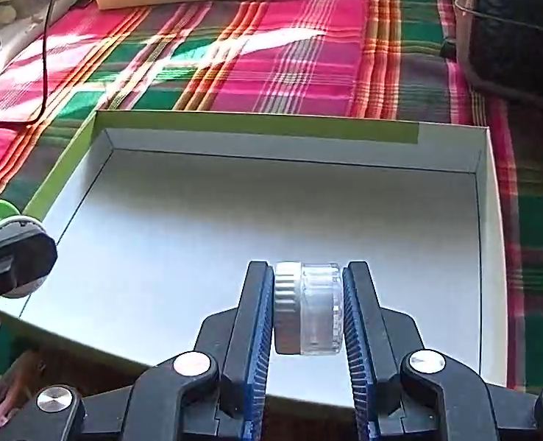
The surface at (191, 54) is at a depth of 0.365 m.
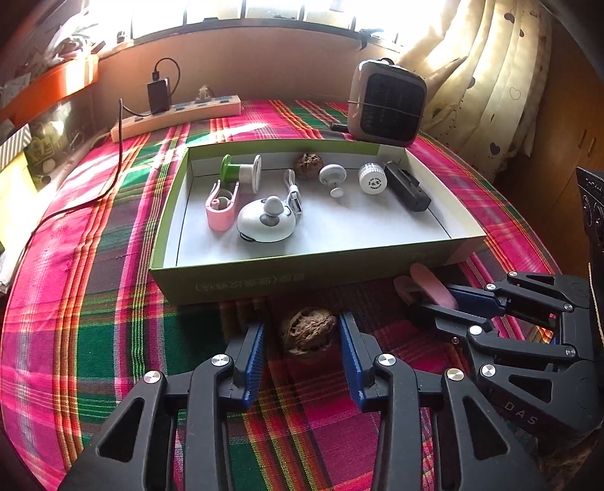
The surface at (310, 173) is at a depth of 0.204 m.
